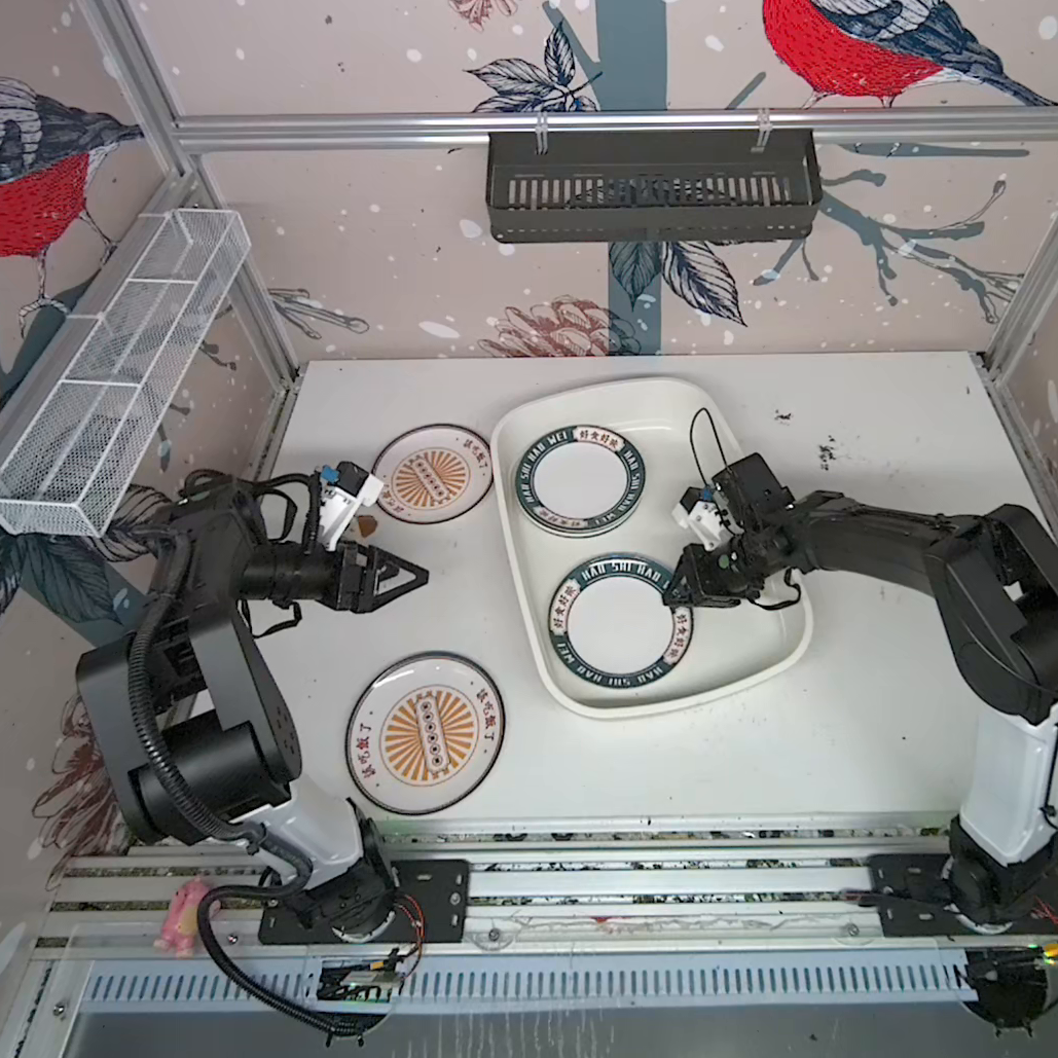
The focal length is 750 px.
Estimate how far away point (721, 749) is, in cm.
85.1
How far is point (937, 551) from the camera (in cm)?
54.5
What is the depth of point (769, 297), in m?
1.192
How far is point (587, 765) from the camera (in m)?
0.834
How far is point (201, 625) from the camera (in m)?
0.468
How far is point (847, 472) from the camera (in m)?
1.109
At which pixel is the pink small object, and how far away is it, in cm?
(179, 931), 71.2 cm
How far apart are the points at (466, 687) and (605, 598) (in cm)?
20.0
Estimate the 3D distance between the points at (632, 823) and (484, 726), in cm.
19.5
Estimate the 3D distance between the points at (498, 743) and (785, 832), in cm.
32.7
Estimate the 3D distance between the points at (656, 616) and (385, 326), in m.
0.655
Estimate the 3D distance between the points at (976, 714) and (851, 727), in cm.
30.5
